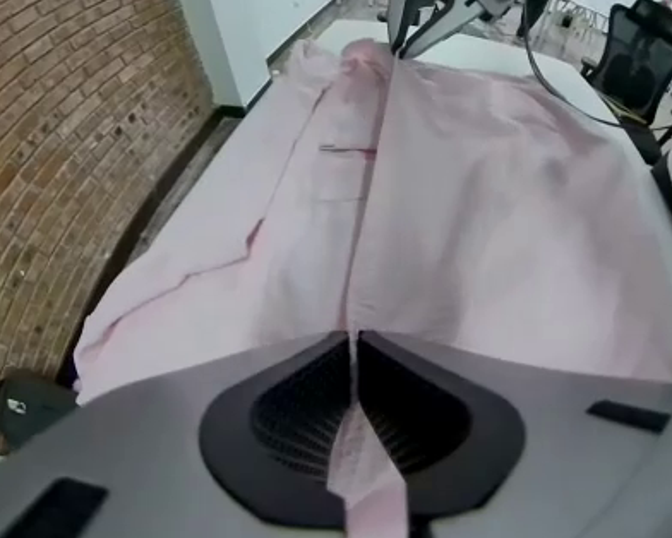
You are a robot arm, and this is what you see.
1. distance from camera to the point at (254, 110)? Give it in centimetres. Roughly is fine. Tell me briefly.
It's about 26 cm away.
2. Please estimate how far the point at (192, 353) lies from the point at (294, 295). Give it in centimetres. Roughly is fine. Tell me briefly.
8 cm or so.
3. Which is more close to camera, the point at (192, 353) or the point at (148, 245)? Tell me briefly.
Going with the point at (192, 353).
4. Camera distance of the point at (294, 295)? Give it in centimetres. Roughly is fine. Tell me briefly.
17 cm, roughly.
5. What's the camera's distance to the point at (287, 19)? Give it in centimetres. Roughly is fine. Tell me briefly.
About 172 cm.
6. Straight-line distance, the point at (400, 245) to the point at (148, 245)? Give it in centimetres. Roughly is fine. Tell me briefly.
It's about 131 cm.
7. Kindly provide the distance between the point at (564, 40) and the point at (254, 110). Give it in centimetres. Roughly is fine. Tell me briefly.
Somewhere around 525 cm.
